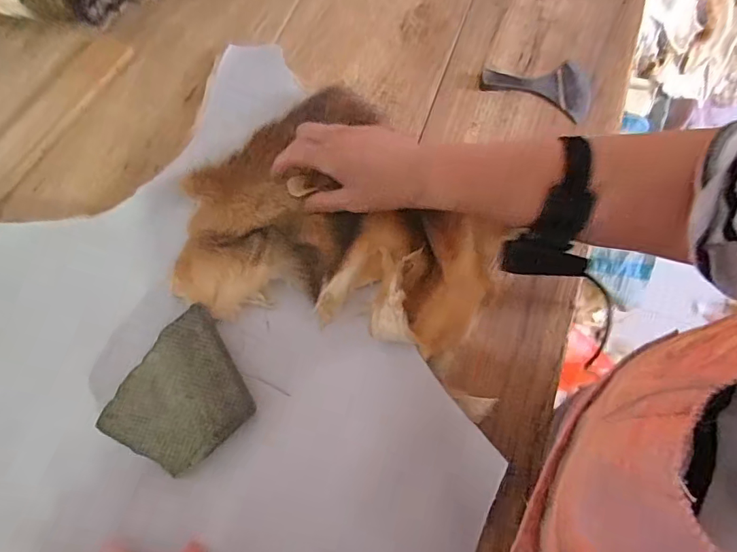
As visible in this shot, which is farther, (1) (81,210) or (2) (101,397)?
(1) (81,210)

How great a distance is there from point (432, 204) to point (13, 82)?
1.701ft

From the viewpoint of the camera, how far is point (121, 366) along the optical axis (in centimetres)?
40.1

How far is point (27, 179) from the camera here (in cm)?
46.3

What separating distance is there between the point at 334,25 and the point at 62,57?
33.2 cm

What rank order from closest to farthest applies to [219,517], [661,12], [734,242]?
[734,242]
[219,517]
[661,12]

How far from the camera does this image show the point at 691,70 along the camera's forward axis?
1195mm

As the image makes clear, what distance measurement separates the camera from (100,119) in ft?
1.632

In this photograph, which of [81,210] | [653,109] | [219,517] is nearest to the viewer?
[219,517]

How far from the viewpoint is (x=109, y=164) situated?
48.4cm

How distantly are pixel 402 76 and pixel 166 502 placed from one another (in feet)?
1.691

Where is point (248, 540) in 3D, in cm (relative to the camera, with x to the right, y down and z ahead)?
(-9.8, 21.6, 34.3)

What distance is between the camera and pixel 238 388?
37.2cm

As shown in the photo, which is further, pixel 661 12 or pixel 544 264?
pixel 661 12

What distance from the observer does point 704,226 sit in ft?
1.036

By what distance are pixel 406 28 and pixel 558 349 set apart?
16.78 inches

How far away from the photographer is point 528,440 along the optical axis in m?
0.404

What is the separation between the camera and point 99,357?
40.7 centimetres

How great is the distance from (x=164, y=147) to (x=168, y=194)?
0.094 m

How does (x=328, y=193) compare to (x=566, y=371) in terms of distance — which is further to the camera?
(x=566, y=371)

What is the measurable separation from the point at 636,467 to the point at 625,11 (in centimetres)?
61.5

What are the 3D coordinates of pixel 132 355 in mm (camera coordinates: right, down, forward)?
(-226, 76, 406)

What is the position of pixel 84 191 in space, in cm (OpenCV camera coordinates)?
(-31.0, -9.2, 46.6)
